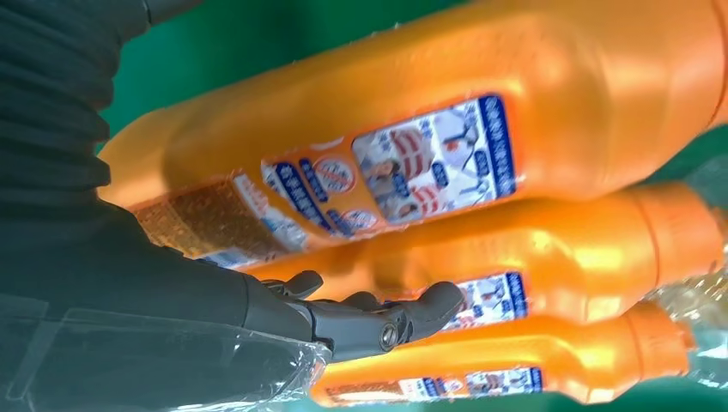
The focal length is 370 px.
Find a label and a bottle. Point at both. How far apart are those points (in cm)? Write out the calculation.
Label: pixel (370, 182), depth: about 13.7 cm
Bottle: pixel (522, 99), depth: about 11.7 cm
Difference in the image plane: about 5.4 cm
Depth difference = 13.7 - 11.7 = 2.0 cm
Total distance = sqrt(difference in the image plane^2 + depth difference^2) = sqrt(5.4^2 + 2.0^2) = 5.8 cm
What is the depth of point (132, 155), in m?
0.150
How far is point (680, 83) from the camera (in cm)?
10.9
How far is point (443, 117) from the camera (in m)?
0.121
